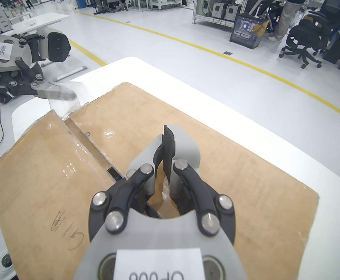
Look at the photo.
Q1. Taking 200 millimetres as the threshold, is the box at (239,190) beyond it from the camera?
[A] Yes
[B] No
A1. [B]

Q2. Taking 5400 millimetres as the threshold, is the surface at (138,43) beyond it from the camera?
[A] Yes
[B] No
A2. [B]

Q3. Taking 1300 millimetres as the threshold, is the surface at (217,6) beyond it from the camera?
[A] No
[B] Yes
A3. [B]

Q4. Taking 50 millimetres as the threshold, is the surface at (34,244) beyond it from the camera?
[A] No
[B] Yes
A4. [B]

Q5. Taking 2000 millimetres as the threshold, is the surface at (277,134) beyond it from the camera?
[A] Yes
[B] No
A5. [B]

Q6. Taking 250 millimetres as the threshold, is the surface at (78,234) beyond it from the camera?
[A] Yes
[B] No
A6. [B]

